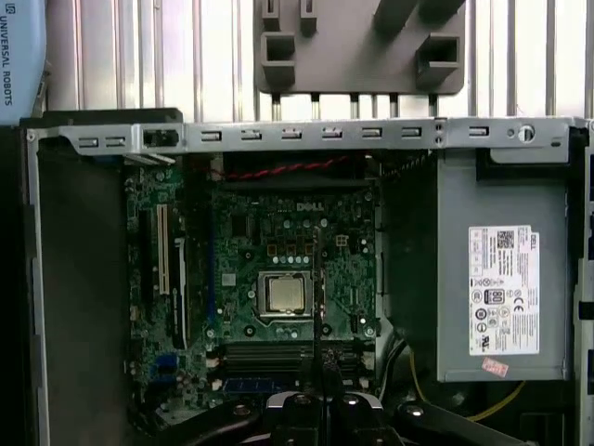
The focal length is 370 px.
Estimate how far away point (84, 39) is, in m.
0.37
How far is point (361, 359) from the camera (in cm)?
35.9
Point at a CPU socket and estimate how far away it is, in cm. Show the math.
Location: (285, 292)
Edge pixels: (284, 271), (284, 320)
Size in pixels = 320 - 271 = 49 px
True size ~ 4.8 cm
Depth = focal length * true size / size in pixels = 370 * 4.8 / 49 = 36.2 cm
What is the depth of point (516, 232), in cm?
21.8
